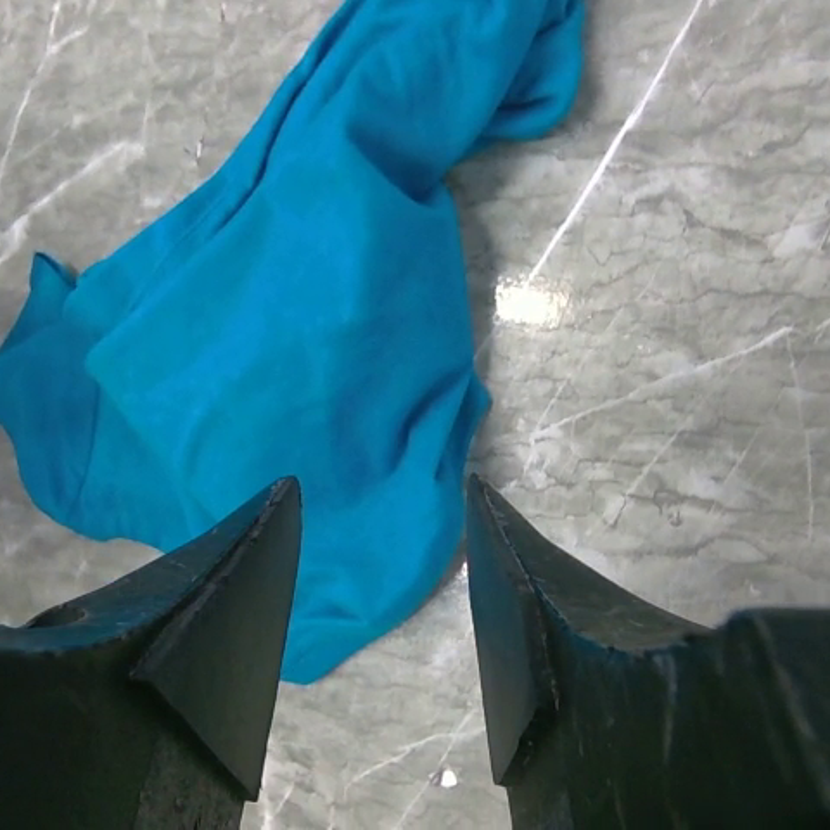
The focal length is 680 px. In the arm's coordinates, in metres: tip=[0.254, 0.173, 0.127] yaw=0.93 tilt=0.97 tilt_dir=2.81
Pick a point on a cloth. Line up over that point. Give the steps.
Cloth: pixel (277, 332)
Where the gripper would land: (519, 468)
Error right in the picture ≈ -0.067 m
Error up in the picture ≈ 0.048 m
Picture right, in the arm's axes = (cos(yaw), sin(yaw)) = (cos(0.93), sin(0.93)) = (0.598, 0.802)
Picture up, in the arm's axes = (-sin(yaw), cos(yaw)) = (-0.802, 0.598)
Move = error right × picture right + error up × picture up = -0.067 × (0.598, 0.802) + 0.048 × (-0.802, 0.598) = (-0.079, -0.025) m
Goal = tip + move = (0.254, 0.173) + (-0.079, -0.025) = (0.175, 0.148) m
Distance to move = √((-0.079)² + (-0.025)²) = 0.083 m
Lined up before the move (within 0.02 m)? 0.083 ≥ 0.02, so no
